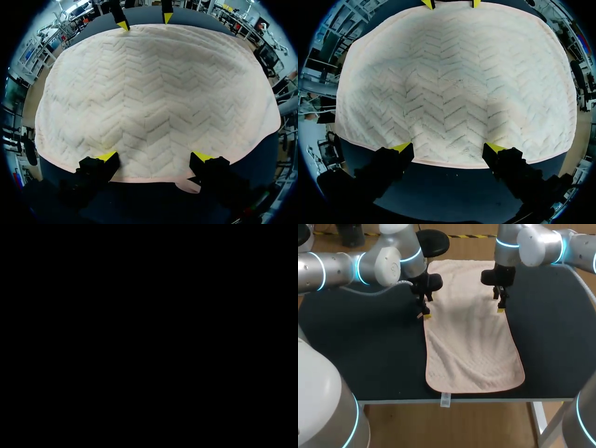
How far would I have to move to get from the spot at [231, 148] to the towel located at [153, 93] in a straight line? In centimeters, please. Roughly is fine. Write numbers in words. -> thirteen centimetres
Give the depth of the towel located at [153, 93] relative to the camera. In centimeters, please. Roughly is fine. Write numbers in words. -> twelve centimetres
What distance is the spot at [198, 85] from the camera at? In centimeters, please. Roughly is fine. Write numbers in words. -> twelve centimetres
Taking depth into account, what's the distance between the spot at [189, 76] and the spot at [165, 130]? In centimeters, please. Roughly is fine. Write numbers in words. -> eight centimetres
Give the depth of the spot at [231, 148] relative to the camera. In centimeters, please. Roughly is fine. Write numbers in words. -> ten centimetres
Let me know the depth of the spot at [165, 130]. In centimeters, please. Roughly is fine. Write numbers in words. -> eleven centimetres
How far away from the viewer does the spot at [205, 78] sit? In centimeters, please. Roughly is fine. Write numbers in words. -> twelve centimetres
